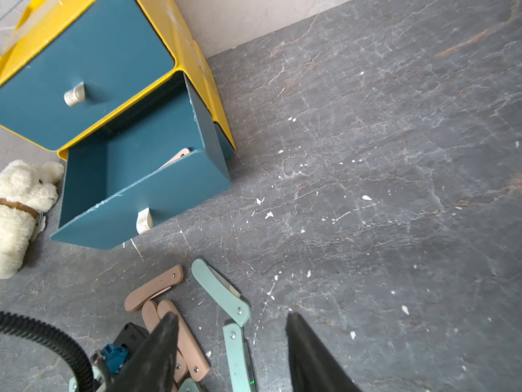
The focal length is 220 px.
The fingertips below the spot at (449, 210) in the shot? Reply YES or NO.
YES.

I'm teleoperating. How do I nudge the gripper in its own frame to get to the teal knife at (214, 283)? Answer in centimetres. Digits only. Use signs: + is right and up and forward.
(-2.6, -12.5, +13.7)

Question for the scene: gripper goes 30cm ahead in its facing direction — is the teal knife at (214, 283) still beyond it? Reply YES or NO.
NO.

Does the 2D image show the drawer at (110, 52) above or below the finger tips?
Above.

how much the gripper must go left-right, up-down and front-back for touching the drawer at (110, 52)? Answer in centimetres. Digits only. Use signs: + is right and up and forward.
(-11.2, +10.8, +16.4)

